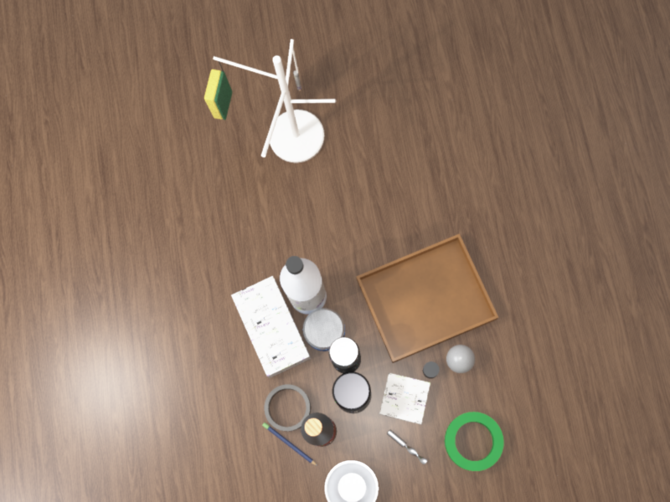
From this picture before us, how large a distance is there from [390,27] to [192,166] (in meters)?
0.543

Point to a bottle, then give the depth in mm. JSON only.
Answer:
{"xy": [318, 429], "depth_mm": 1479}

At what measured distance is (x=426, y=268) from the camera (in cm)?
177.0

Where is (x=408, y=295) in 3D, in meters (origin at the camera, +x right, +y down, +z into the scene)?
(0.152, 0.093, 1.758)

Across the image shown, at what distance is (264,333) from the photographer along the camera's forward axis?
171.6cm

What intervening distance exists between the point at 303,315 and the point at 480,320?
364mm

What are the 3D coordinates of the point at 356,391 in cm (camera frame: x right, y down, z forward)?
(4.1, 26.8, 161.1)

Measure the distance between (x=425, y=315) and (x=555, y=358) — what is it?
10.79 inches

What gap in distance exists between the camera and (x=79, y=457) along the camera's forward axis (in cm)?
171.7

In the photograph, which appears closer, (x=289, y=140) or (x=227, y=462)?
(x=227, y=462)

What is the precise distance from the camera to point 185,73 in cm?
190.8

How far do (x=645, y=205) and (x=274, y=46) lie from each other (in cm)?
87.8

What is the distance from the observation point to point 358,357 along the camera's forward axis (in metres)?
1.622

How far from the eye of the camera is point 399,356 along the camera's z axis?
170.5cm

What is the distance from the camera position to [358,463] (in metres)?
1.652

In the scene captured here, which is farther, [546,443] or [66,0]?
[66,0]

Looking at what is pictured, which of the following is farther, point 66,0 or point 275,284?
point 66,0

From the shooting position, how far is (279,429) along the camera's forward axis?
5.533 ft
